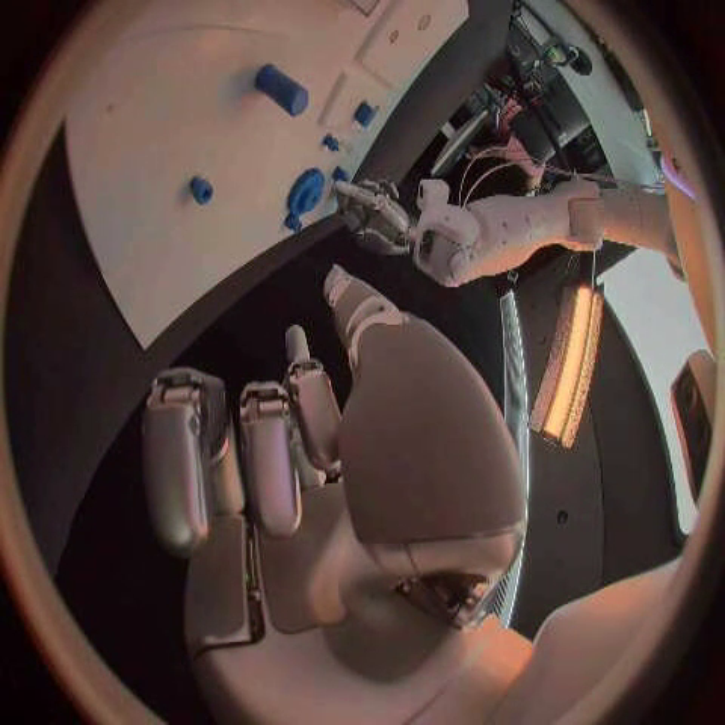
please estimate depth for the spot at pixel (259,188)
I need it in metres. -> Estimated at 0.164 metres.
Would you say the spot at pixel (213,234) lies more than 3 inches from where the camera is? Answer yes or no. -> Yes.
